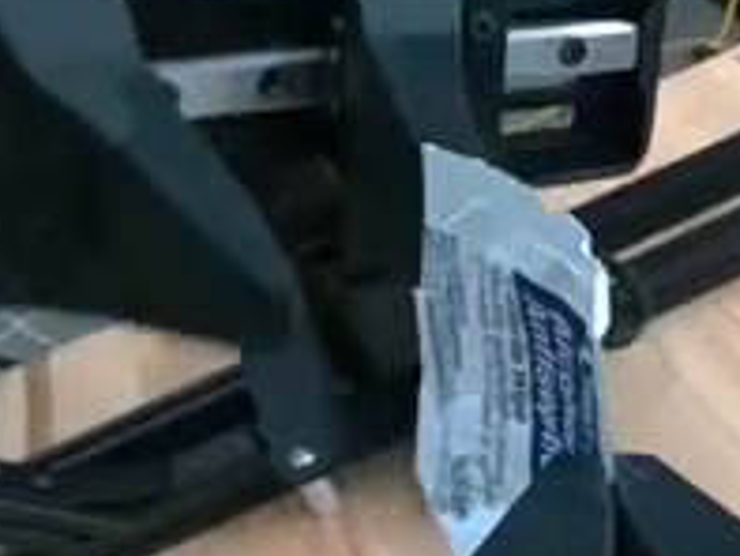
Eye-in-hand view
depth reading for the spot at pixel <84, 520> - 49.5 centimeters
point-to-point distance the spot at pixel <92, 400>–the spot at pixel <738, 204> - 32.6 centimeters
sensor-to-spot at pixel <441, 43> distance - 20.5 centimeters
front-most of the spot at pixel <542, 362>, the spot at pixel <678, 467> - the spot at pixel <542, 362>
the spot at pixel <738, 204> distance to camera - 55.5 centimeters
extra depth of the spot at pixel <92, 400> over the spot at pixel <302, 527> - 12.2 centimeters
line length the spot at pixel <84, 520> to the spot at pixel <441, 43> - 34.3 centimeters
